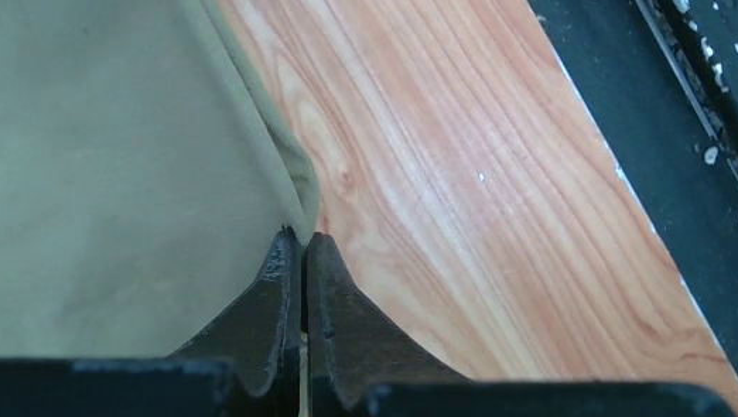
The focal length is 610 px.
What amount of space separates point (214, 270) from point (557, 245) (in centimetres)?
10.7

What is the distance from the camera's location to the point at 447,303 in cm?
19.9

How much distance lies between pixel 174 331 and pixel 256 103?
2.92 inches

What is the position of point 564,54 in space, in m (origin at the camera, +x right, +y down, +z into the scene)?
(0.065, -0.052, 0.209)

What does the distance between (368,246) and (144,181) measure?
71mm

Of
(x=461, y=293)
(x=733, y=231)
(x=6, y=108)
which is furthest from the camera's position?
(x=733, y=231)

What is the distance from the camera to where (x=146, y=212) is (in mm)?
178

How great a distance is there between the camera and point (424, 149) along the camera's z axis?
19.0 cm

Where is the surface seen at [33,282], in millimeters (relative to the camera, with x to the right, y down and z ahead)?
(-103, 23, 179)

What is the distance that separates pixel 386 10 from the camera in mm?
181

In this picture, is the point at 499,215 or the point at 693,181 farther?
the point at 693,181

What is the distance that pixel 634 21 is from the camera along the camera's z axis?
0.21 m

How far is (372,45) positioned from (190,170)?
0.217ft

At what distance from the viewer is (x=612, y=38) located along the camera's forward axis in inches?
8.26

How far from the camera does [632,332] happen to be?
0.680 ft

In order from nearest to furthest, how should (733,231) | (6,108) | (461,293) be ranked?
(6,108)
(461,293)
(733,231)

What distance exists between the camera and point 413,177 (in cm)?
19.1

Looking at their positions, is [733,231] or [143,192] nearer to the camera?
[143,192]

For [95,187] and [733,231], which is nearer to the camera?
[95,187]

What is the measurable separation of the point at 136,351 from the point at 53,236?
0.143 feet

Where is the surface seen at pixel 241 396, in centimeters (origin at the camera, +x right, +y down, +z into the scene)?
(-0.8, 1.2, 3.8)

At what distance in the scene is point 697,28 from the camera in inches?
7.55

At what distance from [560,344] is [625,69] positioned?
0.308 feet
